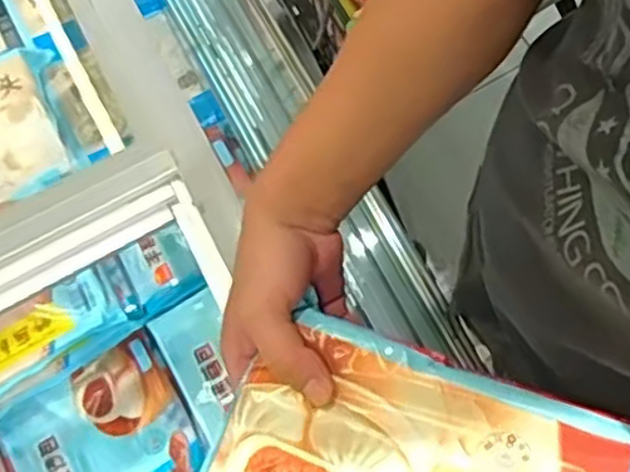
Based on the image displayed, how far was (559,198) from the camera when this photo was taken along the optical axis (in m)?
0.384

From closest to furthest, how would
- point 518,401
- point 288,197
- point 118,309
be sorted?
1. point 518,401
2. point 288,197
3. point 118,309

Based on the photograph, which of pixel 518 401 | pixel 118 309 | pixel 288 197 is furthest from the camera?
pixel 118 309

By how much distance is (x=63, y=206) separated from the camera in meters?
0.712

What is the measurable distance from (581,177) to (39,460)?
0.863m

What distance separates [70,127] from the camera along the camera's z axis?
1.178 meters

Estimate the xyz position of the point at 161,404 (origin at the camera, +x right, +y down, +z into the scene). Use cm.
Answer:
(-18.3, 20.5, 101.8)

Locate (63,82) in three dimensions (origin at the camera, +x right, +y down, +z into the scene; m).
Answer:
(-0.369, -0.235, 1.201)

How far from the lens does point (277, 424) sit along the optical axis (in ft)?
1.499

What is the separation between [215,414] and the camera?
0.957 m

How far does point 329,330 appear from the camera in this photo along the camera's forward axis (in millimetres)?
465

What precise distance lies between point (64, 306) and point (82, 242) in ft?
0.963

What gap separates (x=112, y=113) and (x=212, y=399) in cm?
47.2

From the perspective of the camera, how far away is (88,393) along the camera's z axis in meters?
1.042

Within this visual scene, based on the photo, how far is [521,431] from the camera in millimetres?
418

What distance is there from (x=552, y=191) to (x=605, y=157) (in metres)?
0.072

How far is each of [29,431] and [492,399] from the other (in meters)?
0.781

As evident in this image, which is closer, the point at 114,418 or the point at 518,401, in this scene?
the point at 518,401

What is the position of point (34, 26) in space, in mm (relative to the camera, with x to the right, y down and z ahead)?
(-438, -338, 1275)

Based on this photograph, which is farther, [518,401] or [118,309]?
[118,309]

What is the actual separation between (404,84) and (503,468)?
9.18 inches

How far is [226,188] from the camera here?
108.1 cm
